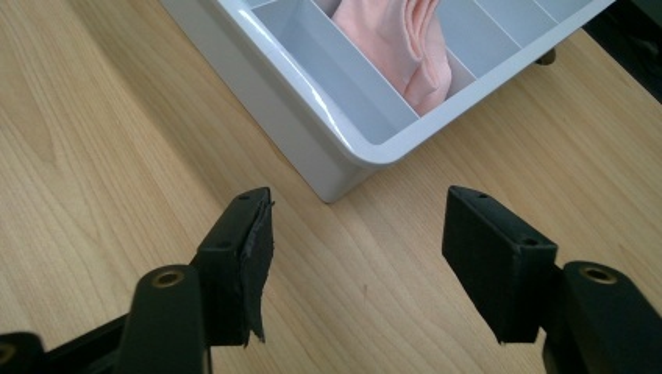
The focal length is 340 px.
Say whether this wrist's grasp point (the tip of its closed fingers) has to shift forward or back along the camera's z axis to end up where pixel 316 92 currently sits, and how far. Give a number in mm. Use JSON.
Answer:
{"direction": "forward", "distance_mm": 30}

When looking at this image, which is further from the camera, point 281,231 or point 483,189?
point 483,189

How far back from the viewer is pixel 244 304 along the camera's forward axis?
0.233 feet

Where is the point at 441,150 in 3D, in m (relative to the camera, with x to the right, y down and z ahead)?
(0.083, -0.027, 0.254)

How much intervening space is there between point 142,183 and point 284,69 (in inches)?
4.33

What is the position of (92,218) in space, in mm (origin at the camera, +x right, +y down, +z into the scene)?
(-125, 17, 178)

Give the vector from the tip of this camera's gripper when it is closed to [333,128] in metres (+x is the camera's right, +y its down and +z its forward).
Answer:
(-0.008, -0.030, 0.026)

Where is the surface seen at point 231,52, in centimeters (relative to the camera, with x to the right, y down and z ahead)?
(-5.6, -7.6, 19.1)

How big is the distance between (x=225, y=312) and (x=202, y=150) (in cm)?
15.6

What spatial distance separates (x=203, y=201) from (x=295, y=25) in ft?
0.430

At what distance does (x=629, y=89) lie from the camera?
0.344m

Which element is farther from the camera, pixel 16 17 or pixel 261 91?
pixel 16 17

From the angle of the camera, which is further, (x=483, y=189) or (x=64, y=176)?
(x=483, y=189)

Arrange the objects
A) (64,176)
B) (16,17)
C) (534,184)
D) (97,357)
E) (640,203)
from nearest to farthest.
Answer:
(97,357) < (64,176) < (16,17) < (534,184) < (640,203)

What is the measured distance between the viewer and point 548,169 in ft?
0.903

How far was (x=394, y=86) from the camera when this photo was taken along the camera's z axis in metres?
0.206

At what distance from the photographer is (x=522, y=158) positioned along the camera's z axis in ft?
0.895

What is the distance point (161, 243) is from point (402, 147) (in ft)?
0.445

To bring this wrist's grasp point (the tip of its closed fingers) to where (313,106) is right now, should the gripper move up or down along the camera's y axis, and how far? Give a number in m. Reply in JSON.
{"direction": "up", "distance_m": 0.040}

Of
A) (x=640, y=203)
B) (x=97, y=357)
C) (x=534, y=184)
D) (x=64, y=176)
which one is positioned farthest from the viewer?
(x=640, y=203)

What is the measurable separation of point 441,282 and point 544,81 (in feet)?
0.751

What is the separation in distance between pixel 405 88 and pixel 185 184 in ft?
0.464

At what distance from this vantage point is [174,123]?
210mm

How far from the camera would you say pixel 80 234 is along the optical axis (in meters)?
0.174

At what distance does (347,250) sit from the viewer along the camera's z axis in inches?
8.16

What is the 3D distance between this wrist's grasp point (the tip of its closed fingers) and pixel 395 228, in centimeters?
11.5

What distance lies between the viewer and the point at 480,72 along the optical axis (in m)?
0.274
